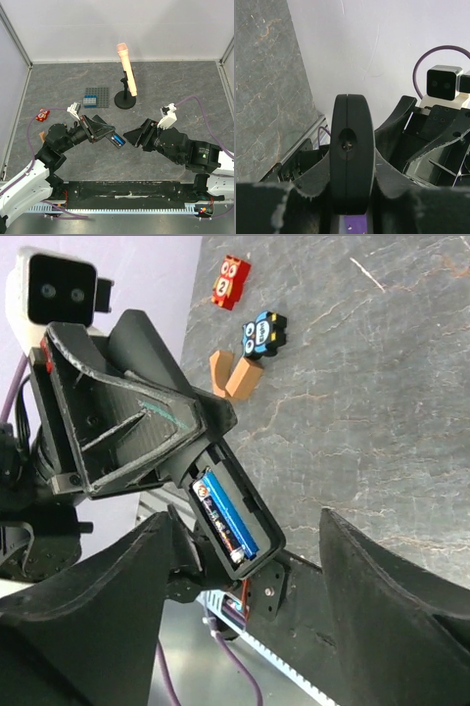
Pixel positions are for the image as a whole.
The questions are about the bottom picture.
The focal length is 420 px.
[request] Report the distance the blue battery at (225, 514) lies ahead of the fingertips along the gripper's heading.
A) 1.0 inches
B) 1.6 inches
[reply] A
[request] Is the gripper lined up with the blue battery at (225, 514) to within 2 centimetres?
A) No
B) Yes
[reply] A
